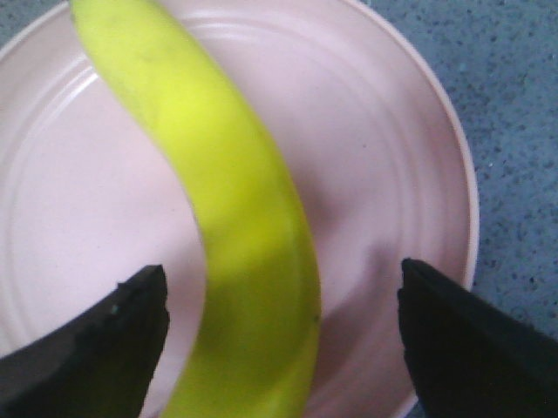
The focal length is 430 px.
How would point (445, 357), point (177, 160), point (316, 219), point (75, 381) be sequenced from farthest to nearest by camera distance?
point (316, 219) → point (177, 160) → point (445, 357) → point (75, 381)

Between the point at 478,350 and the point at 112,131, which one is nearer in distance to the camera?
the point at 478,350

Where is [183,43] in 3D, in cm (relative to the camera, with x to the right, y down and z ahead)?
(-3.2, -4.9, 14.4)

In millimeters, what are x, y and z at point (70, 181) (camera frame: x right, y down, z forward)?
(-87, -4, 181)

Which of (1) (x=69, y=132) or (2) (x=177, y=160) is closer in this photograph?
(2) (x=177, y=160)

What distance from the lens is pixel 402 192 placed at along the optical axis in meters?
0.162

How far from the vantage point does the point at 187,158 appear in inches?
5.22

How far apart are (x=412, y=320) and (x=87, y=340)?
7.1 cm

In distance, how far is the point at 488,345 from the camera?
73 mm

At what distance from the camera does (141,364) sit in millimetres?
96

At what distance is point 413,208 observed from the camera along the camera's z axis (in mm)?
158

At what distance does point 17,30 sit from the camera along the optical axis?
207 millimetres

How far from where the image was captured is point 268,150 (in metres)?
0.134

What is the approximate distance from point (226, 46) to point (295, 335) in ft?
0.422

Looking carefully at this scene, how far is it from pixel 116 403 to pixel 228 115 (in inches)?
3.28

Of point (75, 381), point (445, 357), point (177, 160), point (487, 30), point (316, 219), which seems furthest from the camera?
point (487, 30)

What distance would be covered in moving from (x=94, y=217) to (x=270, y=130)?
80mm

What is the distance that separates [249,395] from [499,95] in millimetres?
151

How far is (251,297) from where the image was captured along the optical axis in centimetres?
11.9

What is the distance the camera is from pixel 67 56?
0.614 ft

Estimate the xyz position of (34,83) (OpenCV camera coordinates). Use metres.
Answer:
(-0.104, -0.046, 0.185)

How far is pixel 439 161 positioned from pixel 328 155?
42 mm

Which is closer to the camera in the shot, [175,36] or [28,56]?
[175,36]
